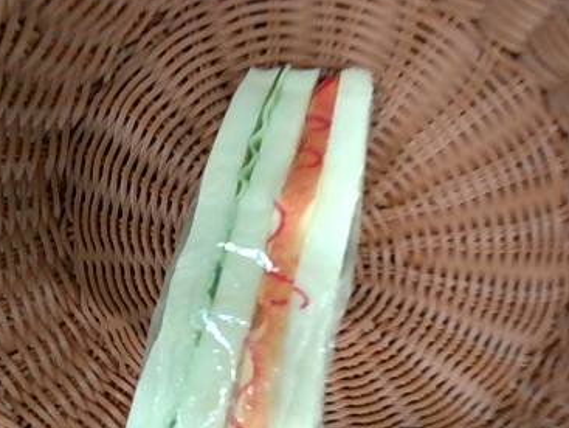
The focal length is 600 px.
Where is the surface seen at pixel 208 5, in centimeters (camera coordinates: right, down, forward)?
(-2.9, -8.0, 23.6)

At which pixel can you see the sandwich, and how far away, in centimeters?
[253,323], 17.0 centimeters

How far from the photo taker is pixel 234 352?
16.5 centimetres

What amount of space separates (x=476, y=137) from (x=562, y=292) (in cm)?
7.3

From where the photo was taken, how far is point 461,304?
0.24m

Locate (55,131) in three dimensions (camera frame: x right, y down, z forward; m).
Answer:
(-0.095, -0.034, 0.255)

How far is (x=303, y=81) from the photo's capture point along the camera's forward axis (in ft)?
0.70

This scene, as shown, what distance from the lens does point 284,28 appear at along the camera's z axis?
23.1 centimetres

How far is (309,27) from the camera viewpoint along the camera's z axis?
0.751 ft

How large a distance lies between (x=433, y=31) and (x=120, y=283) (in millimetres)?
170

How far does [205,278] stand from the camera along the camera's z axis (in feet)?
0.58

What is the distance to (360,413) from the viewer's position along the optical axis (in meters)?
0.27

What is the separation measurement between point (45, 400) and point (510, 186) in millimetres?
216

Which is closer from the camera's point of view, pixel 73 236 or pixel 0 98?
pixel 0 98

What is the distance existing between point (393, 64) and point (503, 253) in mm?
85

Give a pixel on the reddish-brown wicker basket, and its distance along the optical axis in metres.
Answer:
(548, 247), 0.233 metres

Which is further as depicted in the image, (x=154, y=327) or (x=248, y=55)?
(x=248, y=55)

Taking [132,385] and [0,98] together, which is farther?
[132,385]

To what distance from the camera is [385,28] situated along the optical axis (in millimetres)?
224
